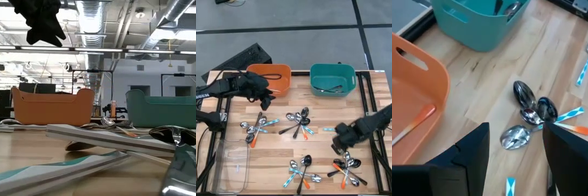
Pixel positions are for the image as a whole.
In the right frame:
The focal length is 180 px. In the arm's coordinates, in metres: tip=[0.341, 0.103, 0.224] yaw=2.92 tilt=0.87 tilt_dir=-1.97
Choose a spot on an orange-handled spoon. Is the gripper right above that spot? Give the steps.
Orange-handled spoon: pixel (405, 131)
Where the gripper would land: (479, 173)
Error right in the image: about -0.132 m
Error up in the image: about 0.061 m
Image right, in the arm's axes = (cos(yaw), sin(yaw)) = (cos(2.92), sin(2.92)) = (-0.976, 0.220)
Image up, in the arm's axes = (-sin(yaw), cos(yaw)) = (-0.220, -0.976)
Move = error right * image right + error up * image up = -0.132 * (-0.976, 0.220) + 0.061 * (-0.220, -0.976) = (0.115, -0.089) m
New position = tip + move = (0.341, 0.103) + (0.115, -0.089) = (0.456, 0.014) m
Distance to move = sqrt(0.115^2 + (-0.089)^2) = 0.145 m
Lined up (within 0.02 m)? 0.145 >= 0.02, so no
